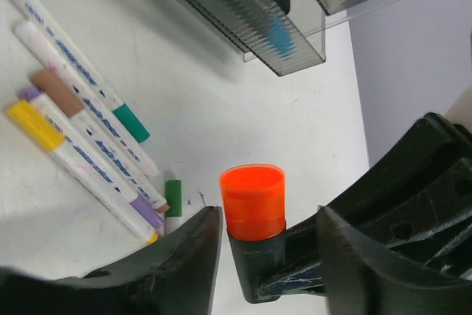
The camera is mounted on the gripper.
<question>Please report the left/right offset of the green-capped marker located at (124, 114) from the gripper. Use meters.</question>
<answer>About 0.106 meters to the left.</answer>
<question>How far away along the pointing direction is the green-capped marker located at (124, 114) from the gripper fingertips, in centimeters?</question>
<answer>The green-capped marker located at (124, 114) is 9.7 centimeters ahead.</answer>
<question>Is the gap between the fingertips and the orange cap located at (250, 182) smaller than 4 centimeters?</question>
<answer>yes</answer>
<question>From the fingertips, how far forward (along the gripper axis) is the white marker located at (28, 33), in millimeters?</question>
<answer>Roughly 100 millimeters.</answer>
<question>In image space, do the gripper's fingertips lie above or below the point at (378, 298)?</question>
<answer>The gripper's fingertips appear above the point at (378, 298) in the photo.</answer>
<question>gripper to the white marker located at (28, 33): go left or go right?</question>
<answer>The answer is left.</answer>
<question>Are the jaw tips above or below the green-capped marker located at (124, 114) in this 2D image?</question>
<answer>In the 2D image, the jaw tips are below the green-capped marker located at (124, 114).</answer>
